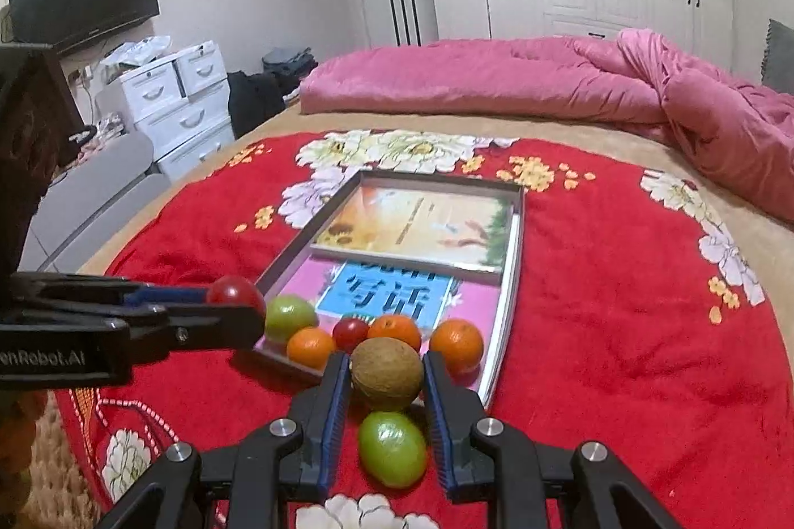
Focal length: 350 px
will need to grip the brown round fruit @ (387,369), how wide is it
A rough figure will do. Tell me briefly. Maybe 2 centimetres.
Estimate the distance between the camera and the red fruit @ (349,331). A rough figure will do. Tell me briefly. 27 centimetres from the camera.
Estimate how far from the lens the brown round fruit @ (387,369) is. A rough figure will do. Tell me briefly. Its depth is about 11 centimetres.
